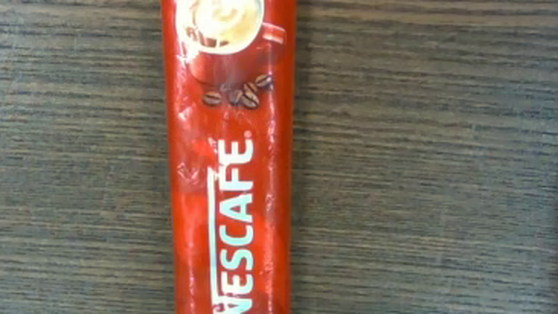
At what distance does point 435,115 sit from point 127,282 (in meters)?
0.087

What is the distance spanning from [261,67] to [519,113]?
64 mm

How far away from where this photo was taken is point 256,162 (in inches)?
4.12

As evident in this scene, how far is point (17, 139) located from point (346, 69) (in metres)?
0.081

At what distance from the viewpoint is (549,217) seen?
12.9 cm

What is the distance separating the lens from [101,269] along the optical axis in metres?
0.123

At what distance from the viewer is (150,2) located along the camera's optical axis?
0.112 meters

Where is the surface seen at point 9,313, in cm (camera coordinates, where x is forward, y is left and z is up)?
(12.4, 7.2, -4.2)

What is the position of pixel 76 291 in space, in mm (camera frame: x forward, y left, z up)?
(124, 53, -36)

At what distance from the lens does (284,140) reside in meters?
0.107

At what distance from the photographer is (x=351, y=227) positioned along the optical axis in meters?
0.126

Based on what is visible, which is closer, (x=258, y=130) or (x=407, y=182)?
(x=258, y=130)

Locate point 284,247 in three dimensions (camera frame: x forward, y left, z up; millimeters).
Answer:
(111, -1, -20)

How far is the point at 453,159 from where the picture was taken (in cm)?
12.4

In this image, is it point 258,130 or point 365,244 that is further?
point 365,244

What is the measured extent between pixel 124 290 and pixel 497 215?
9.6cm

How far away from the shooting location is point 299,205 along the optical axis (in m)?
0.124

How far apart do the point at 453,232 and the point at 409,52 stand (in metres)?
0.046

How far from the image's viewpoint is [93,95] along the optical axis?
0.115m

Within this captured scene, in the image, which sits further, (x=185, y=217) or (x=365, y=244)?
(x=365, y=244)

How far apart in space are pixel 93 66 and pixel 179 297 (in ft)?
0.189
